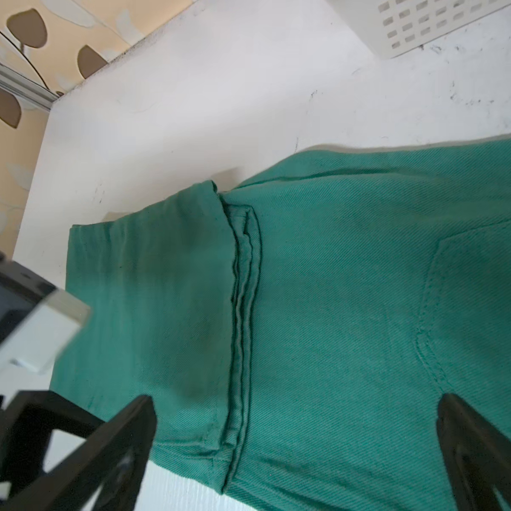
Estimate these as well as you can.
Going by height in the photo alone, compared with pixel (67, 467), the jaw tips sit higher.
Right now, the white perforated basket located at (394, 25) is 224 millimeters from the gripper tips.
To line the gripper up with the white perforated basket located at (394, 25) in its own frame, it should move 71 millimeters to the right and 126 millimeters up.
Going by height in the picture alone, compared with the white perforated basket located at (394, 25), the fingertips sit lower.
